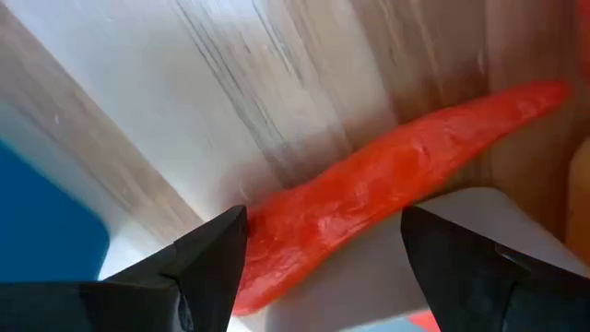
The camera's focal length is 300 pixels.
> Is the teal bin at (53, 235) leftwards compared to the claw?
Yes.
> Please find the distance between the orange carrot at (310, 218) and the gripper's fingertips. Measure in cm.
0.6 cm.
